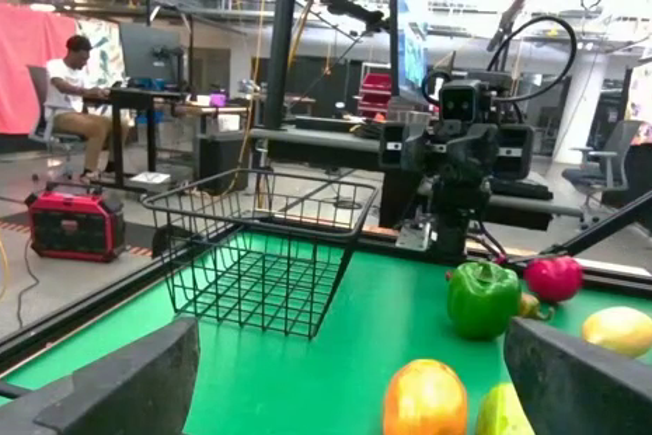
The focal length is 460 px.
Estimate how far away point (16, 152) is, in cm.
565.4
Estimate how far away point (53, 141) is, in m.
4.84
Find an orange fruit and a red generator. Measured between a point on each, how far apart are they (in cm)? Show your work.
Orange fruit: pixel (426, 402), depth ≈ 29.5 cm
Red generator: pixel (77, 225), depth ≈ 291.9 cm
Gap across the image ≈ 162.7 cm
Depth gap = 291.9 - 29.5 = 262.4 cm
Total distance = sqrt(gap across the image^2 + depth gap^2) = sqrt(162.7^2 + 262.4^2) = 308.7 cm
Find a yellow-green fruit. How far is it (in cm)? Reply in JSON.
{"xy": [620, 329], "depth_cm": 47.0}
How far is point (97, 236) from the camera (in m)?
2.95
